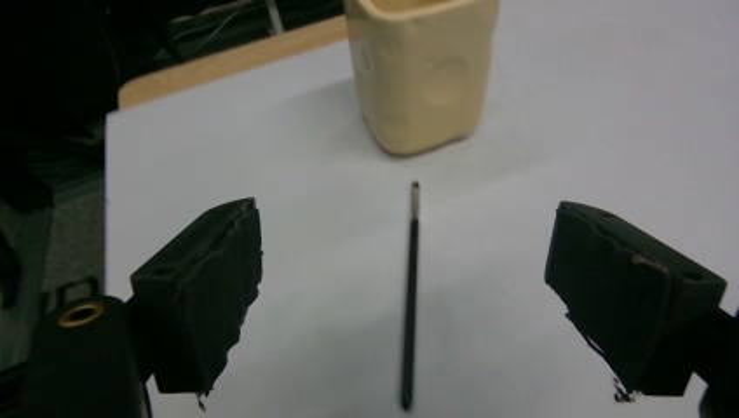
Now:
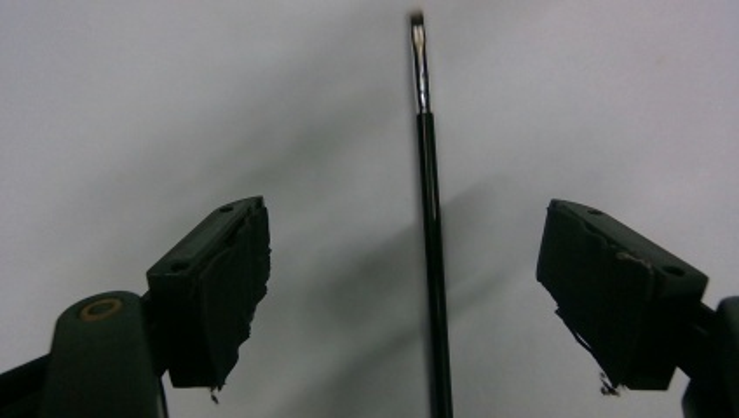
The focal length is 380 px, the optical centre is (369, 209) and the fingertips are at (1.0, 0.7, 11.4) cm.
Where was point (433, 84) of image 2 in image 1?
[422, 210]
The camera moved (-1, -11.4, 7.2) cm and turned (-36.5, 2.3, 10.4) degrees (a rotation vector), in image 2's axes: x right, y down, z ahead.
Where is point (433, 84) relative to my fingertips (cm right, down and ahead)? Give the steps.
Match in image 1: (422, 210)
Lens distortion: small
Without the rotation = (422, 210) rotated by (36.5, -2.3, -10.4) degrees = (390, -80)
Disparity in y = -80 - 84 = -164 px
Pixels from centre = -80 - 209 = -289 px
Depth = (focal length × move down - pixels from centre × move ahead) / disparity = (380 × (-11.4) - (-289) × 7.2) / (-164) = (-4332 - (-2080.8)) / (-164) = -2251.2 / (-164) = 13.7 cm
Right of the camera = (x - centre x) × depth / focal length = (433 - 369) × 13.7 / 380 = 2.3 cm
Down from the camera = (y - centre y) × depth / focal length = (84 - 209) × 13.7 / 380 = -4.5 cm
Offset = (right, down, depth) - fingertips = (2.3, -4.5, 13.7) - (1.0, 0.7, 11.4) = (1.3, -5.2, 2.3) cm
Would the fingertips close on that exact spot? no
